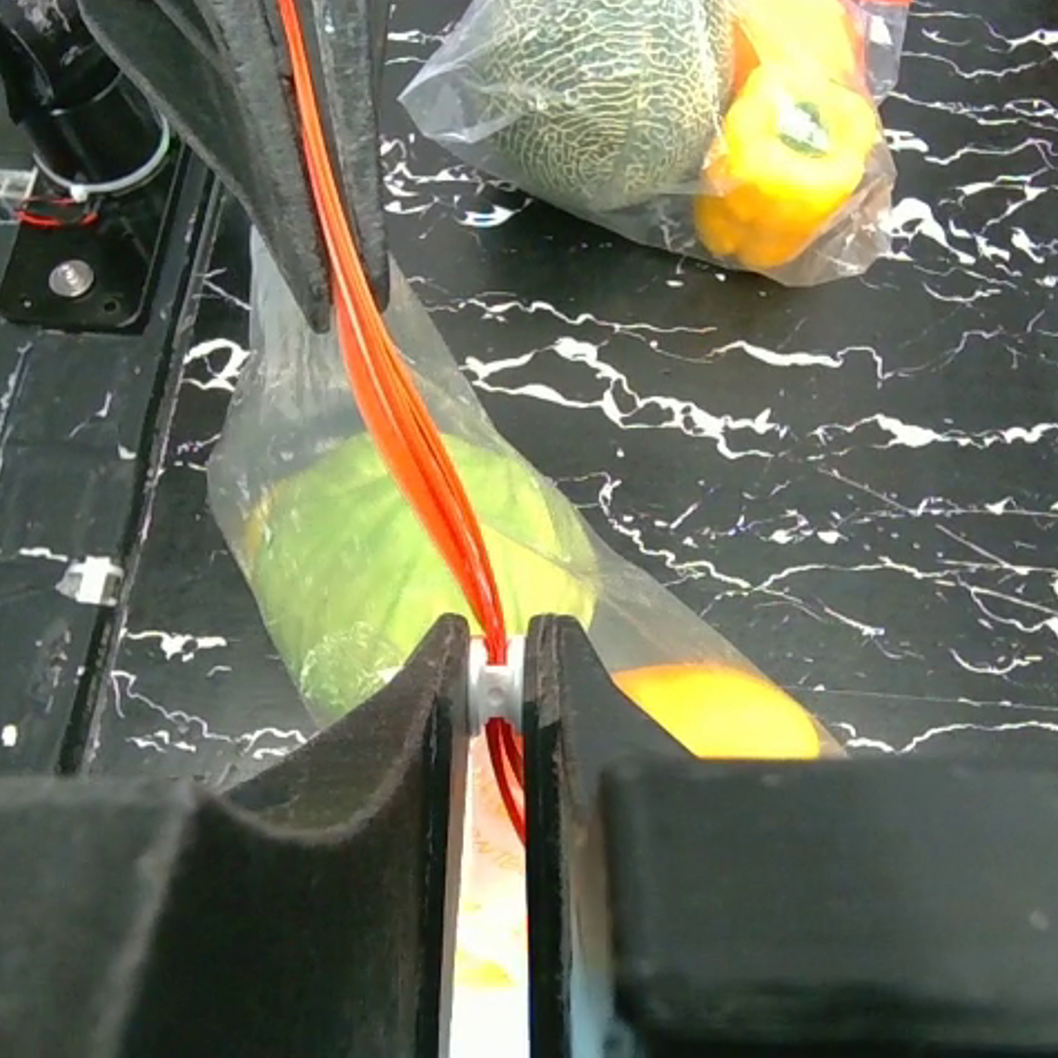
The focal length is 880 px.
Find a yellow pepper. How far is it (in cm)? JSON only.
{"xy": [798, 139], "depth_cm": 36.5}
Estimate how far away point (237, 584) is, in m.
0.377
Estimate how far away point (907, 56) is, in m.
0.496
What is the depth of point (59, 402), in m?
0.403
